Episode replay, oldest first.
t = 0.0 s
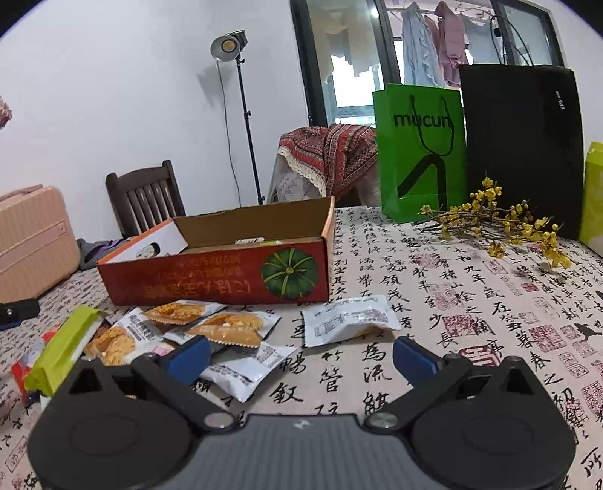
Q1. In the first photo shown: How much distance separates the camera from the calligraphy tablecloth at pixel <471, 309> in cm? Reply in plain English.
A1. Seen from the camera, the calligraphy tablecloth at pixel <471, 309> lies at a depth of 24.7cm.

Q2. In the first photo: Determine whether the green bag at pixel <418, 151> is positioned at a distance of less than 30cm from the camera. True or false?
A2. false

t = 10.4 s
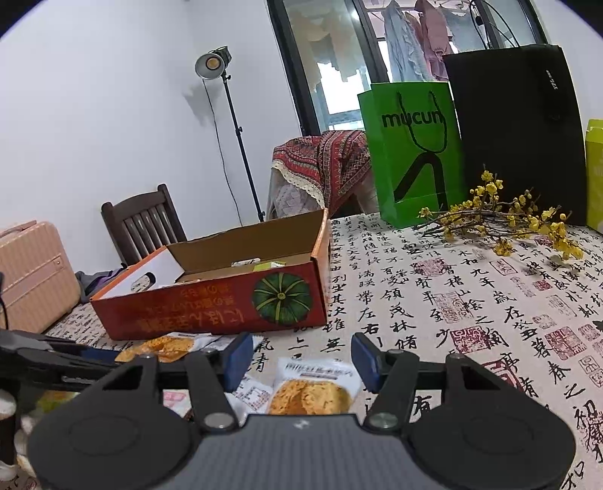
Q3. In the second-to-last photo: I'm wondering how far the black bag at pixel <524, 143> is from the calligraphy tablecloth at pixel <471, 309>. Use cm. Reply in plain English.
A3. The distance separating the calligraphy tablecloth at pixel <471, 309> and the black bag at pixel <524, 143> is roughly 37.3cm.

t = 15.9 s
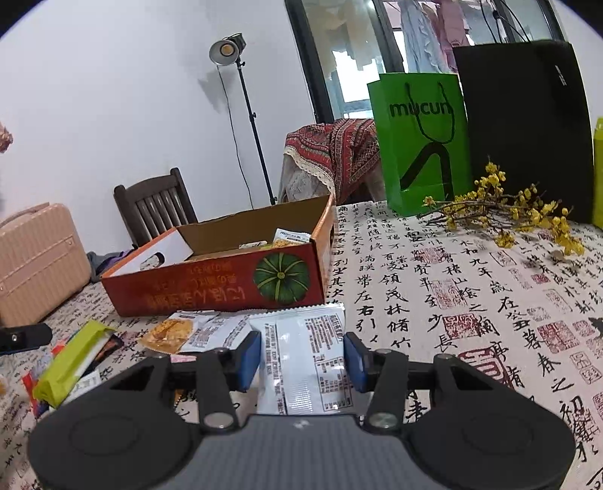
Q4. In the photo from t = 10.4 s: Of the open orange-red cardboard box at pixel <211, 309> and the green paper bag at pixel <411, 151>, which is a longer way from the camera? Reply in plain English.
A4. Between the open orange-red cardboard box at pixel <211, 309> and the green paper bag at pixel <411, 151>, the more distant from the lens is the green paper bag.

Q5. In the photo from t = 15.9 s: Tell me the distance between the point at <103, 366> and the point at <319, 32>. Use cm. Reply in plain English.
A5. Straight-line distance, the point at <103, 366> to the point at <319, 32>: 238.4cm.

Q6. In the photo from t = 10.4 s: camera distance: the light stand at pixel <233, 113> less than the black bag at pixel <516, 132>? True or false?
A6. false

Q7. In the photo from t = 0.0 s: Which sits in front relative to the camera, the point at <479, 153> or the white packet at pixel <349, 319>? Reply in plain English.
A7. For the point at <479, 153> versus the white packet at pixel <349, 319>, closer to the camera is the white packet at pixel <349, 319>.

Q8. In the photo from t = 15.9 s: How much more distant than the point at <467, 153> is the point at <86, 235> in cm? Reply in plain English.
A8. From the camera, the point at <86, 235> is more distant than the point at <467, 153> by 28.9cm.

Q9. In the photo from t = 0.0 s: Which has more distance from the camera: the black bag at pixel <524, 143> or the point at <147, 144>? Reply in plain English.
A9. As for the point at <147, 144> and the black bag at pixel <524, 143>, the farther away is the point at <147, 144>.

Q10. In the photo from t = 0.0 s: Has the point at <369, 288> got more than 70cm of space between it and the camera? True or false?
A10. false

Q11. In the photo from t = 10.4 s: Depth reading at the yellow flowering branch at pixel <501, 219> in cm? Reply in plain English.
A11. Along the camera's viewing axis, the yellow flowering branch at pixel <501, 219> is 35.1cm out.

